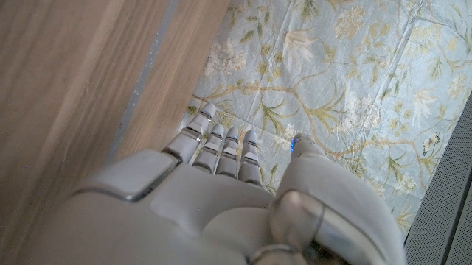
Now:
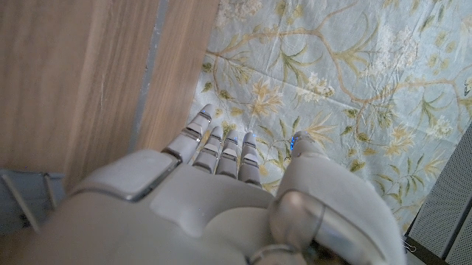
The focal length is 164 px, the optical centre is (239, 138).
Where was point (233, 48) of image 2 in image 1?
[218, 95]
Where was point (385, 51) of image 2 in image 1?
[352, 113]
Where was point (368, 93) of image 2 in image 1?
[340, 147]
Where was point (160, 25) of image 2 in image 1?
[140, 87]
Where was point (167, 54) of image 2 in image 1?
[146, 108]
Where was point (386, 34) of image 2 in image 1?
[352, 99]
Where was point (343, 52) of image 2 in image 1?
[316, 109]
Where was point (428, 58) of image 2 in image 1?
[390, 121]
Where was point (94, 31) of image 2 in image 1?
[64, 107]
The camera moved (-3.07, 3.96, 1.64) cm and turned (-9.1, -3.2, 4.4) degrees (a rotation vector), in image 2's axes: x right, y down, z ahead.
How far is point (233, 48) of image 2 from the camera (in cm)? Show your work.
In image 1: (218, 95)
Lens distortion: small, but non-square pixels can throw off triangulation
Depth ≈ 44.0 cm
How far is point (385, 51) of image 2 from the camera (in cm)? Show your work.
In image 1: (352, 113)
Lens distortion: small, but non-square pixels can throw off triangulation
Depth ≈ 42.4 cm
